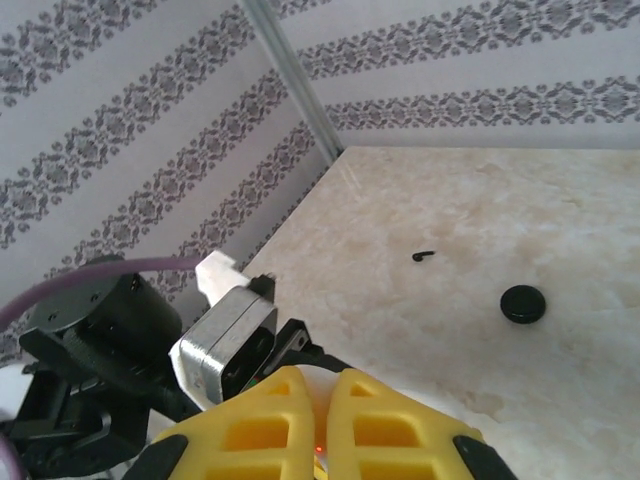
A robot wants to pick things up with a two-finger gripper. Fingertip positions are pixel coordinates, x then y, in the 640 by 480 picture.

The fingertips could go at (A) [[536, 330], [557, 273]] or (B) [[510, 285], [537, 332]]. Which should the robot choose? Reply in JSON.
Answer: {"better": "B", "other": "slips"}

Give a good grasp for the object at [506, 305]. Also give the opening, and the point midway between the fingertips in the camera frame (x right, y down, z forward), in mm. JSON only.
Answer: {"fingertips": [[492, 312], [555, 302]], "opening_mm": 69, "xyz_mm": [243, 76, 466]}

